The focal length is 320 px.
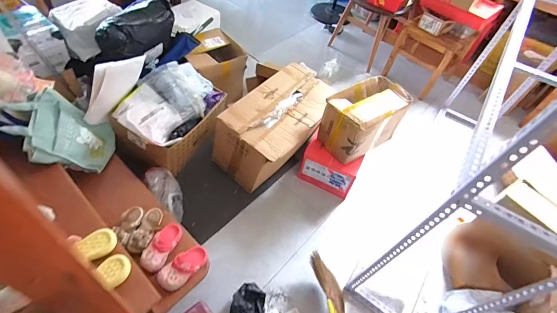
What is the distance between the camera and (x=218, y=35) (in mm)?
1945

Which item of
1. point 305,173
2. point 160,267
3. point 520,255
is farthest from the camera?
point 305,173

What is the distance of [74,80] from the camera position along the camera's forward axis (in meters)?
1.775

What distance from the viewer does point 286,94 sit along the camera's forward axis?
1689 mm

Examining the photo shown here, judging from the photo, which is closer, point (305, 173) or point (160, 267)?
point (160, 267)

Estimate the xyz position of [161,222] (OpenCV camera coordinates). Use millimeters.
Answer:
(-502, 282, 1323)

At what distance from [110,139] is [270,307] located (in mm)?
1070

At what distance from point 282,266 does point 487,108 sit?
103.4 centimetres

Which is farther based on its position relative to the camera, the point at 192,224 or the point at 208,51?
the point at 208,51

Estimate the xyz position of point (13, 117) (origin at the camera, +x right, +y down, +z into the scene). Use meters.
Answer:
(-1.093, -0.162, 1.213)

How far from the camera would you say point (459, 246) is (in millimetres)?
1633

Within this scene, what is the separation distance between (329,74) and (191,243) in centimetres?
172.9

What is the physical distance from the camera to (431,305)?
1510 millimetres

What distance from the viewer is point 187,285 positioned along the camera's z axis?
1.193 meters

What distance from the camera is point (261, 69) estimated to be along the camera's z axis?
2.050 metres

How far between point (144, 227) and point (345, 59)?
6.950 ft

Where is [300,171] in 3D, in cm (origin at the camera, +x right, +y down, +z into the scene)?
(11.6, 8.0, 178.0)

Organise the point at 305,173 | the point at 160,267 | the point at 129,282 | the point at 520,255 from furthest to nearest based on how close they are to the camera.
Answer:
the point at 305,173 > the point at 520,255 > the point at 160,267 > the point at 129,282

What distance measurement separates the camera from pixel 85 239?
1.039 m

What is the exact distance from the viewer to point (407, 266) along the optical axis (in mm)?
1554

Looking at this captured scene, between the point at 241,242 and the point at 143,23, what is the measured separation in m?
1.244

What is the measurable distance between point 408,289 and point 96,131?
5.321 ft

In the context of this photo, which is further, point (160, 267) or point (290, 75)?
point (290, 75)
